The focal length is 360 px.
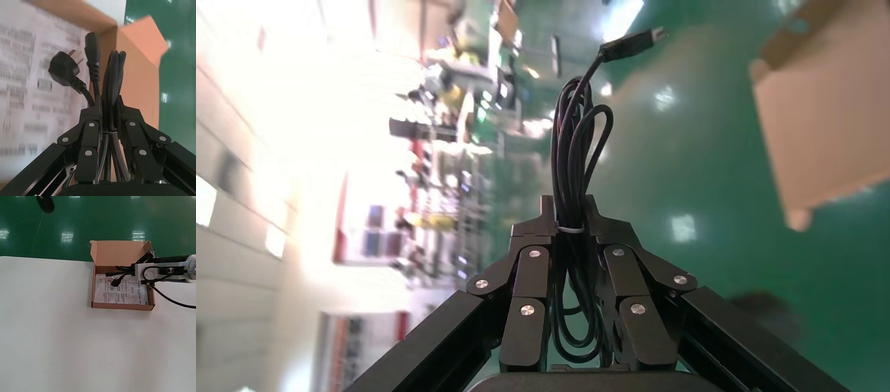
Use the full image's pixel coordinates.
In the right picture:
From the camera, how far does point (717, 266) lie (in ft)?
2.204

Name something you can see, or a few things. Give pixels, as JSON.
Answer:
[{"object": "coiled thin USB cord", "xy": [572, 130]}]

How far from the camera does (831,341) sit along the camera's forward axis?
0.481 meters

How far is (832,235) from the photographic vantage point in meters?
0.490

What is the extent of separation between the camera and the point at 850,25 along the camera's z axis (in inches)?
17.10

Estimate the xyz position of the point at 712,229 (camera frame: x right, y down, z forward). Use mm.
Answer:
(328, 58, 692)

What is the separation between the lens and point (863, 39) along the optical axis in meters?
0.420

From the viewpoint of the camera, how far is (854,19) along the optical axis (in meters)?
0.429

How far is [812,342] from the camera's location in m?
0.504

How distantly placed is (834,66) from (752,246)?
0.296 metres

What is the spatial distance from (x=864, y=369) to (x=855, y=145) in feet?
0.931

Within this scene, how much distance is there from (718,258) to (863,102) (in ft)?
1.120

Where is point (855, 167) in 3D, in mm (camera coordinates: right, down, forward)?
(388, -41, 439)

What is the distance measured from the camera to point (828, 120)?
1.514 feet
